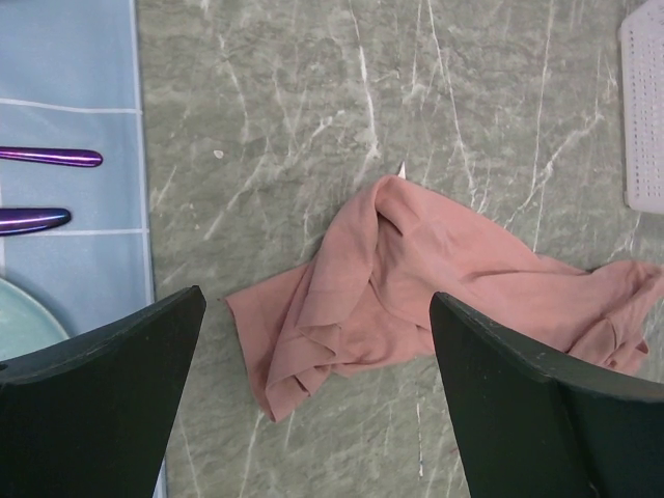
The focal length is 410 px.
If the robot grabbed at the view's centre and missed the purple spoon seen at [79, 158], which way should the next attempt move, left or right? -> left
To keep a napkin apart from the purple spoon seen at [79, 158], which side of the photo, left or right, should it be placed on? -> right
